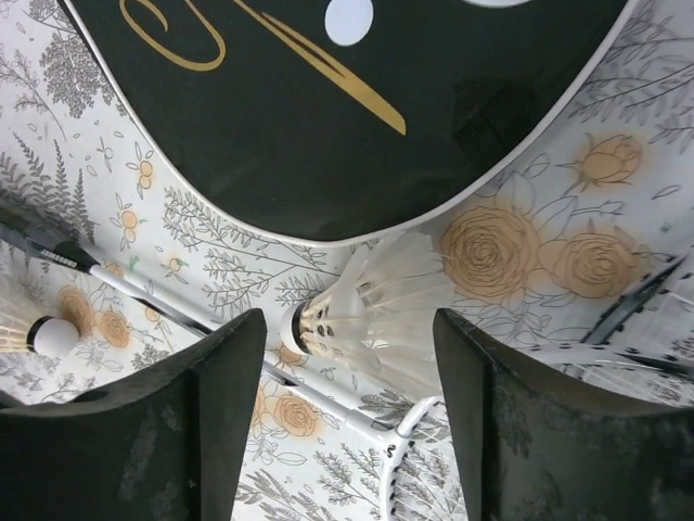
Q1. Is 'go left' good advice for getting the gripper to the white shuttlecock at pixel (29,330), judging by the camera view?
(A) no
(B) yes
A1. (B) yes

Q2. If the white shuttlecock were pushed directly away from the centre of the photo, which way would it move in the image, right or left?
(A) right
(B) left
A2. (B) left

